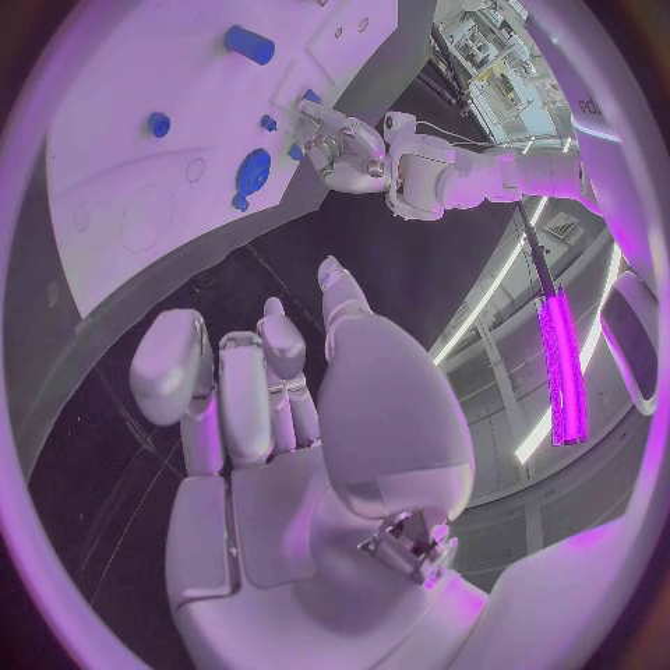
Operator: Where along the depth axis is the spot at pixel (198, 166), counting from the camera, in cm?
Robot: 14.0
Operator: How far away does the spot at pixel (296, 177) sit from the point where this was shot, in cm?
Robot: 38.4
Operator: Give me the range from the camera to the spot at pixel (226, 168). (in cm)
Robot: 18.0
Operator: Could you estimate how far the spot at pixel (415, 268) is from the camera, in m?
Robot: 1.057
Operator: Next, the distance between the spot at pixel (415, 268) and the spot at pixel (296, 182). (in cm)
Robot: 89.8
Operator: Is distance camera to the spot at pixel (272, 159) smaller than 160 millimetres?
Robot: Nope.
